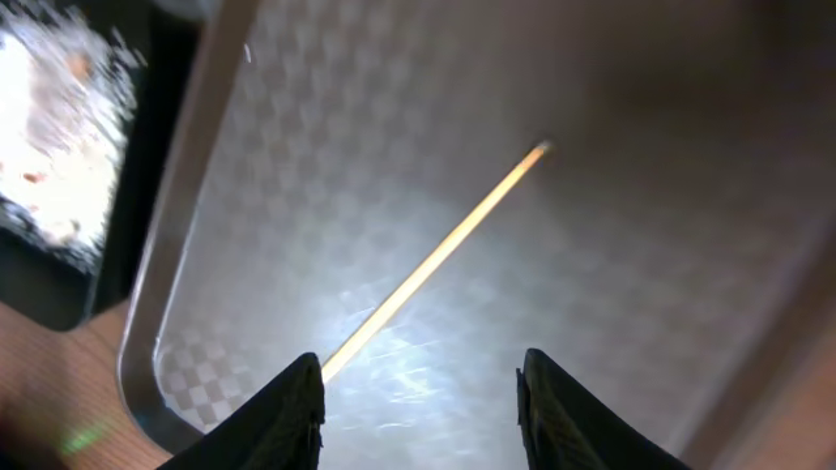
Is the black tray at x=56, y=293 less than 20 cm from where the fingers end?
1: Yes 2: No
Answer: 2
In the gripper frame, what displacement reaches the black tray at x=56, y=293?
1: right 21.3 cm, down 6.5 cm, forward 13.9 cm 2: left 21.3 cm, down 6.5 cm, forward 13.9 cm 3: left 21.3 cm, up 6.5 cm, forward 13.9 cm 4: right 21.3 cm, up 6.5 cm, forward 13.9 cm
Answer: 2
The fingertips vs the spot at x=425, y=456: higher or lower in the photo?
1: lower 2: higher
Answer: 2
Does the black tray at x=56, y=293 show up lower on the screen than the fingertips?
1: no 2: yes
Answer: 1
